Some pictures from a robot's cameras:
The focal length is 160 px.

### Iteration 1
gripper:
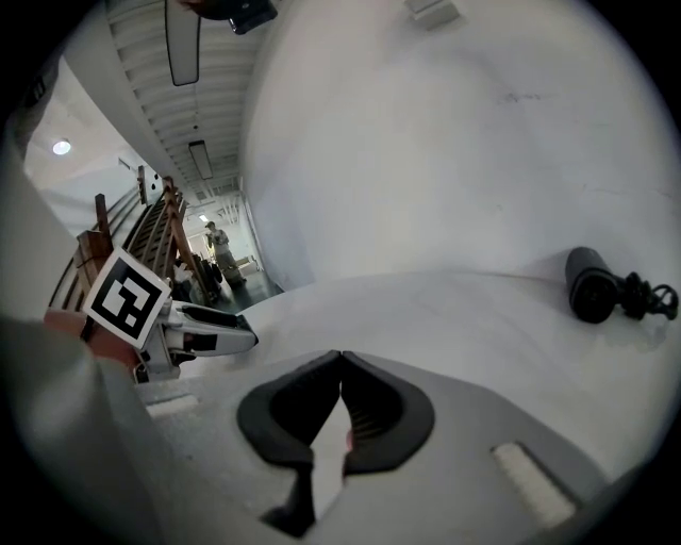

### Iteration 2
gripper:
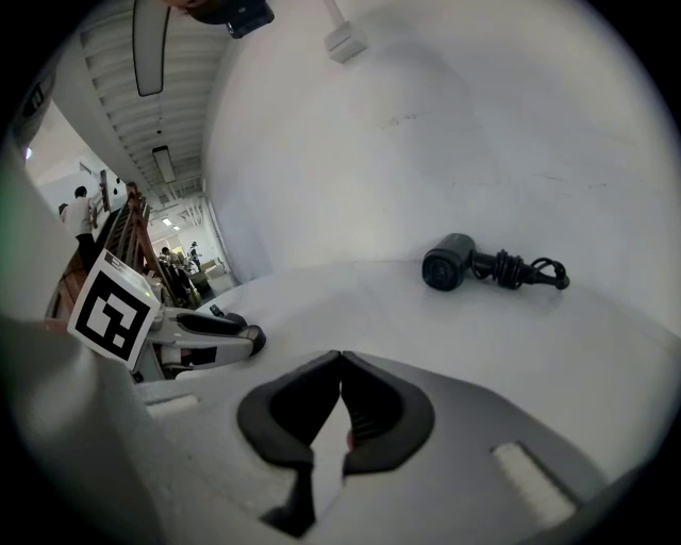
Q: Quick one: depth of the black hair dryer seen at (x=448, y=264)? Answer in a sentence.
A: The distance from the camera to the black hair dryer seen at (x=448, y=264) comes out to 21.1 cm.
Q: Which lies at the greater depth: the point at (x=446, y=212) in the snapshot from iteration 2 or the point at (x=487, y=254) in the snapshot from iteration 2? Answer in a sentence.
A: Measured from the camera, the farther of the point at (x=446, y=212) in the snapshot from iteration 2 and the point at (x=487, y=254) in the snapshot from iteration 2 is the point at (x=446, y=212) in the snapshot from iteration 2.
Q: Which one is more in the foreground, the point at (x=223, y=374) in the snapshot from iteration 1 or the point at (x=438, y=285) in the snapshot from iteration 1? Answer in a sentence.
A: Between the point at (x=223, y=374) in the snapshot from iteration 1 and the point at (x=438, y=285) in the snapshot from iteration 1, the one closer to the camera is the point at (x=223, y=374) in the snapshot from iteration 1.
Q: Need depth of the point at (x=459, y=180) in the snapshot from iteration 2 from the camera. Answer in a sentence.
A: The depth of the point at (x=459, y=180) in the snapshot from iteration 2 is 23.3 cm.
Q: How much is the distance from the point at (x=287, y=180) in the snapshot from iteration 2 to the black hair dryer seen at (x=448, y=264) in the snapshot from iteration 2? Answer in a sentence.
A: The point at (x=287, y=180) in the snapshot from iteration 2 and the black hair dryer seen at (x=448, y=264) in the snapshot from iteration 2 are 62.1 cm apart.
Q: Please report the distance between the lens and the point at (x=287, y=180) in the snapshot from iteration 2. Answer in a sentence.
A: The z-distance from the camera to the point at (x=287, y=180) in the snapshot from iteration 2 is 56.3 cm.
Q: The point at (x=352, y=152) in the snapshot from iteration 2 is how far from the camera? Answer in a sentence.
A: The image puts the point at (x=352, y=152) in the snapshot from iteration 2 at a depth of 34.6 cm.
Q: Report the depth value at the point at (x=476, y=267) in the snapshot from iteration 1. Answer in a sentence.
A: The point at (x=476, y=267) in the snapshot from iteration 1 is at a depth of 27.5 cm.
